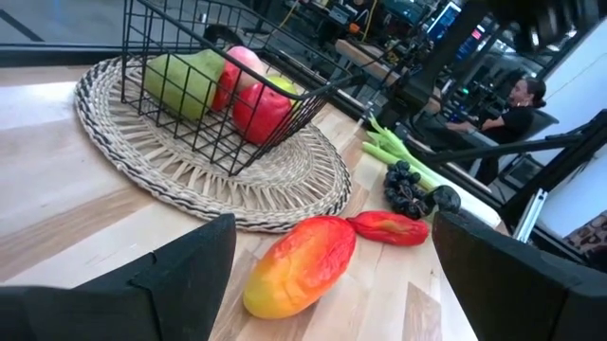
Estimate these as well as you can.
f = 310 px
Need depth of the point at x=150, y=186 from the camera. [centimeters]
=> ~28.1 cm
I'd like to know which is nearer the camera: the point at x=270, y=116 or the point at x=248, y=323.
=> the point at x=248, y=323
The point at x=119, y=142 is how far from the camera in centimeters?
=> ~30.3 cm
